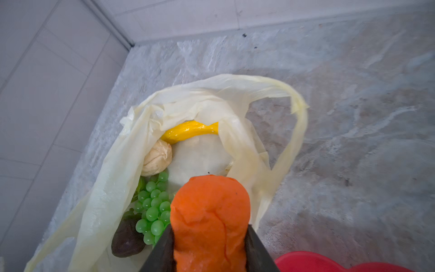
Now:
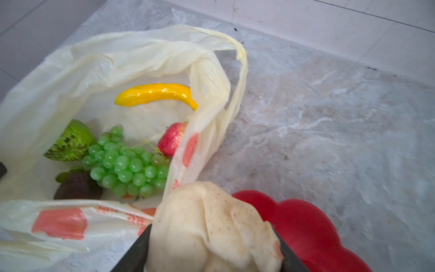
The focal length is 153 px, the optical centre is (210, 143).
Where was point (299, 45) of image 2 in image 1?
[332, 18]
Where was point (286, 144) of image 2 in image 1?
[344, 163]
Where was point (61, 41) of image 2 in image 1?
[101, 110]
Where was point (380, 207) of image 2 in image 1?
out of view
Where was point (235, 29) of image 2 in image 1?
[244, 35]
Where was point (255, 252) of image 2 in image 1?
moved
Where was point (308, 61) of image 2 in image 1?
[351, 34]
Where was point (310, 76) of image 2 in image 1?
[360, 54]
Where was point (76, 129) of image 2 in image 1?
hidden
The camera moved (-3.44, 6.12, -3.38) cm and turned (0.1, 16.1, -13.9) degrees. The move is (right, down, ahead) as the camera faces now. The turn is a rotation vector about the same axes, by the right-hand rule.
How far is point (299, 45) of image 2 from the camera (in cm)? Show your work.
In image 1: (332, 18)
Lens distortion: small, but non-square pixels can throw off triangulation
Depth: about 37.9 cm
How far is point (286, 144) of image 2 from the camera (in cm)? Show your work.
In image 1: (344, 163)
Lens distortion: small
With the camera's turn undone = (344, 163) rotated by (-0.1, -16.1, 13.9) degrees = (275, 182)
Shift in y = 182 - 144 = 38 px
Pixels from centre = 182 - 143 = 39 px
Depth = (focal length * move down - pixels from centre * move ahead) / shift = (153 * 6.12 - 39 * (-3.38)) / 38 = (936.36 - (-131.82)) / 38 = 1068.18 / 38 = 28.1 cm
